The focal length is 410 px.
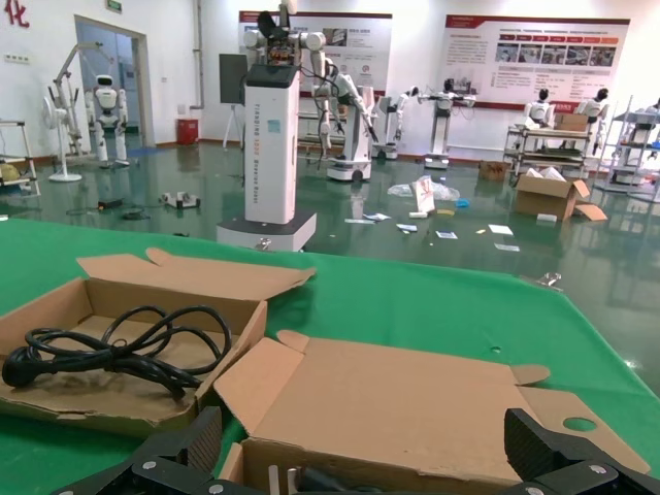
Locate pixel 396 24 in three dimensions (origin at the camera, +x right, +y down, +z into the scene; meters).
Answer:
(1.013, -3.560, 6.323)

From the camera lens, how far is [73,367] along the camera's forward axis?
38.5cm

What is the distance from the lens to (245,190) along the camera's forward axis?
265.5 cm

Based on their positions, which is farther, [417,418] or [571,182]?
[571,182]

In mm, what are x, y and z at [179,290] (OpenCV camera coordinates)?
(-192, 51, 508)

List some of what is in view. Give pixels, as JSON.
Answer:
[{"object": "cord", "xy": [113, 345]}]

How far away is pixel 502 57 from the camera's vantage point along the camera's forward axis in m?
6.232

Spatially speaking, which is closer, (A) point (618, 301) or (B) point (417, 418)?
(B) point (417, 418)

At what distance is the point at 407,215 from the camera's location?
4271mm

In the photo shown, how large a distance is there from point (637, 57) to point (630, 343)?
5.865 m

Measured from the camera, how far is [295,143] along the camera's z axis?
8.685 feet

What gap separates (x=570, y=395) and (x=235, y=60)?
730.4 cm

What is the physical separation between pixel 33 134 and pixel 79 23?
1.725 meters

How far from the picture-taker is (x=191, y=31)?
6.801m

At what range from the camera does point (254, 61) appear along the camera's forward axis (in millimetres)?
2492

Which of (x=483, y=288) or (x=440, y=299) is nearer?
(x=440, y=299)

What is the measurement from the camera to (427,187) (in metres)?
4.750

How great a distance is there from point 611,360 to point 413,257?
2623mm
